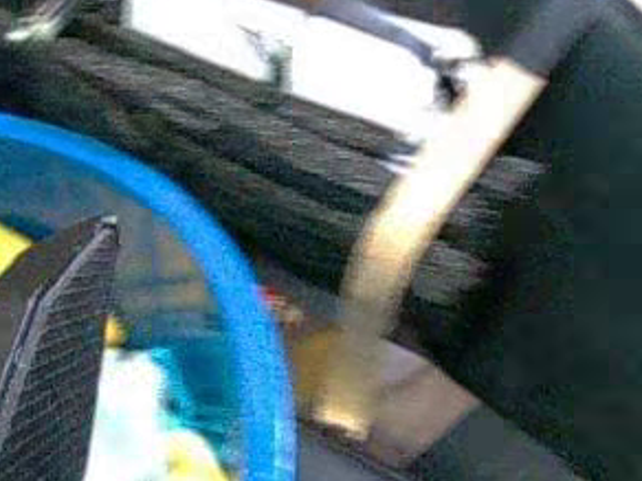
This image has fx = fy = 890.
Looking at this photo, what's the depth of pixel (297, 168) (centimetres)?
30.3 cm.
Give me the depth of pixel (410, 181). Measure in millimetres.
292 mm.
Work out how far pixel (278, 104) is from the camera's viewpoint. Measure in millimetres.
323 mm.
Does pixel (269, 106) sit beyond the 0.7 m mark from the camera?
No.
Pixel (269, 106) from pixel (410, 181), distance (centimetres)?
6.4 cm.
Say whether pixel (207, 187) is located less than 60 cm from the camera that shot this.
Yes.
